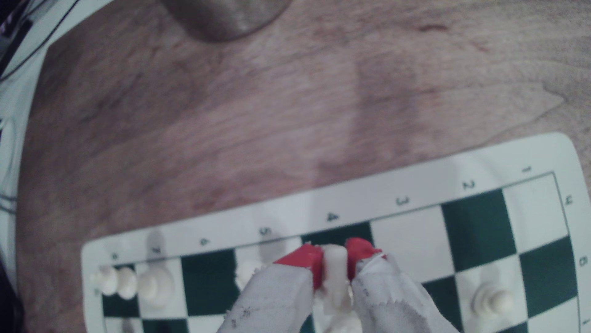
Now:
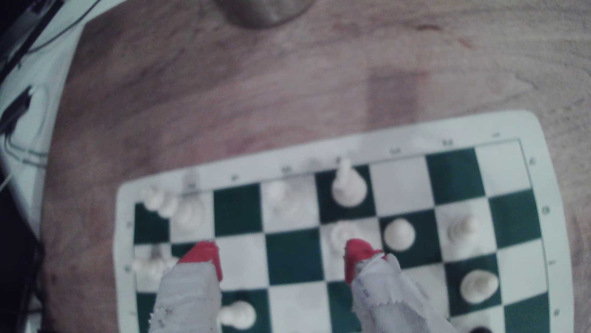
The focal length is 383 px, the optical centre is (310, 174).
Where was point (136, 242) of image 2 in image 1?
[105, 315]
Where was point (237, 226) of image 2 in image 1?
[211, 303]
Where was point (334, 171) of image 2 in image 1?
[326, 232]
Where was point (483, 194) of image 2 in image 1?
[513, 251]
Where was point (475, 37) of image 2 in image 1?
[493, 39]
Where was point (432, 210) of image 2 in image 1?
[452, 277]
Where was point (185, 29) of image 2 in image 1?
[142, 49]
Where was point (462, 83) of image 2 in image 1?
[483, 101]
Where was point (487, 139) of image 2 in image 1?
[516, 176]
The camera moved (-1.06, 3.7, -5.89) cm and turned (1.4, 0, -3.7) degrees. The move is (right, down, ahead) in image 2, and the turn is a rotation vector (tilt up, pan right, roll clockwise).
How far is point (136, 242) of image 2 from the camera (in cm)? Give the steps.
Same point in image 1: (105, 315)
Lens distortion: too large to triangulate
Depth by eye ≈ 27.0 cm
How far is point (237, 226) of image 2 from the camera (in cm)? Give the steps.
Same point in image 1: (211, 303)
Lens distortion: too large to triangulate
Depth by eye ≈ 25.8 cm
